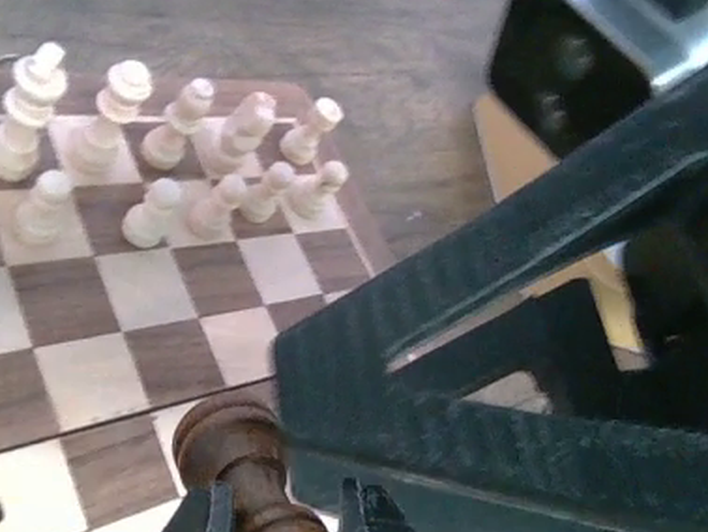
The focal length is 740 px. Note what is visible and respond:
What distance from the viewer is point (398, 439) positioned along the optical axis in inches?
3.52

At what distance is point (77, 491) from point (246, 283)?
104 mm

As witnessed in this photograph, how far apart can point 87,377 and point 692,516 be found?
18.8cm

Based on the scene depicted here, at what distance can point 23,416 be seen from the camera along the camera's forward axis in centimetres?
20.7

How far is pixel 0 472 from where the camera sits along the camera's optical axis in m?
0.196

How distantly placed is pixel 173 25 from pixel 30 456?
252 mm

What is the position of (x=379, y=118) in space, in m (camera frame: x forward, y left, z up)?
(0.444, -0.014, 0.088)

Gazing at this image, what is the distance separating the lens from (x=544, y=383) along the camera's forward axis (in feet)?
0.516

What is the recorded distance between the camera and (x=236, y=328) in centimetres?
27.1

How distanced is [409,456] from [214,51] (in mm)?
337

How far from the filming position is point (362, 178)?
40.4 centimetres

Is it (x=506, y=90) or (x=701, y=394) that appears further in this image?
(x=506, y=90)

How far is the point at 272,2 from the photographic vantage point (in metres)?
0.441

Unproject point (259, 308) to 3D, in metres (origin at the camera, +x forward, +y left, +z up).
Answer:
(0.282, 0.037, -0.016)

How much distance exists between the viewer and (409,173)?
17.00 inches

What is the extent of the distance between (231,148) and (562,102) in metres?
0.166

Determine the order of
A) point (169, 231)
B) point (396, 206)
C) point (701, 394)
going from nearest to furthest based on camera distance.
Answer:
point (701, 394) < point (169, 231) < point (396, 206)

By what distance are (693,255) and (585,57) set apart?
2.58 inches

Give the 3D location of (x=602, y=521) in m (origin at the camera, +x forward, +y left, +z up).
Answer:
(0.083, -0.027, -0.028)

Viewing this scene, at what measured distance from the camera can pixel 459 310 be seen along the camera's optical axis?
9.5cm

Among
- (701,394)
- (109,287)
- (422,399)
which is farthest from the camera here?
(109,287)

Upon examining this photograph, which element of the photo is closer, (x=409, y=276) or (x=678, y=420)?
(x=409, y=276)

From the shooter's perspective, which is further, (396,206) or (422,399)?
(396,206)
